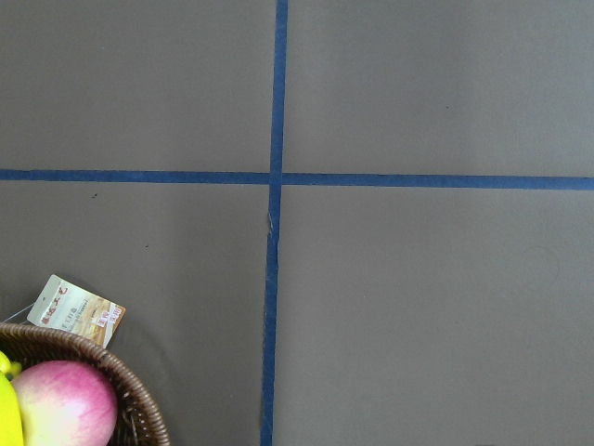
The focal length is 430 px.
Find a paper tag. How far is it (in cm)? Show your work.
Pixel: (65, 307)
Endpoints: (39, 297), (113, 331)
Size in the image = √((113 − 39)² + (331 − 297)²) = 81 px
Real size ≈ 7.0 cm
Distance from the camera = focal length × real size ÷ size in the image = 430 × 7.0 ÷ 81 = 37.2 cm
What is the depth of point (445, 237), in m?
0.347
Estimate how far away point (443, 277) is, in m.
0.346
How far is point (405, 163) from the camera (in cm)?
35.3
